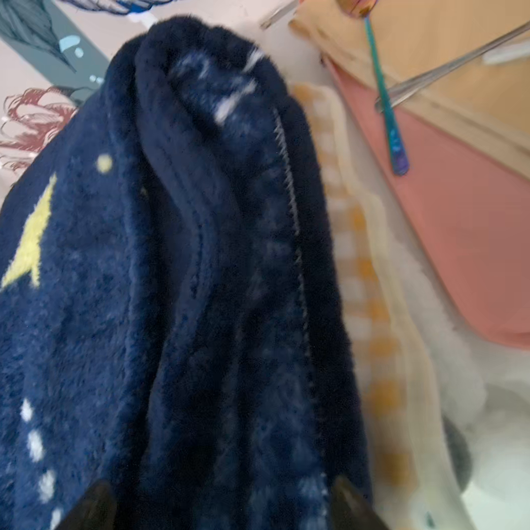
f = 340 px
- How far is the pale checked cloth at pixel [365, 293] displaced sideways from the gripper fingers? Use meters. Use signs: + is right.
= 0.077
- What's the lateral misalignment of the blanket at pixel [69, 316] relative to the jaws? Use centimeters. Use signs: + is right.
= -7.8
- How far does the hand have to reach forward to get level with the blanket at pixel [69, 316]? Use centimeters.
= 9.3
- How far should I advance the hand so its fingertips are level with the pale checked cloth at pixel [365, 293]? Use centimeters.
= 9.8
